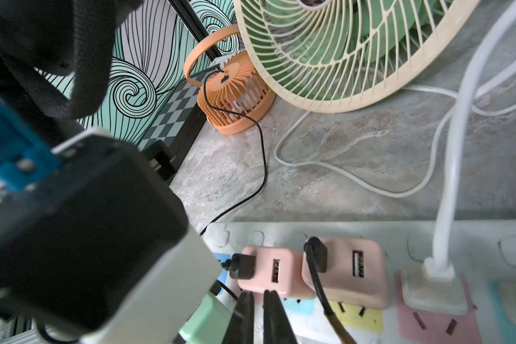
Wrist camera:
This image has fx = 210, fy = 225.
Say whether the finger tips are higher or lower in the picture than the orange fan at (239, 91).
Lower.

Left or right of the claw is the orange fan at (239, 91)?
Left.

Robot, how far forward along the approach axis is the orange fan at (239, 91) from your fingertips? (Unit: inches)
12 in.

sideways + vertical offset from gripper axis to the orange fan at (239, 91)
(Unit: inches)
1 in left and 2 in up.

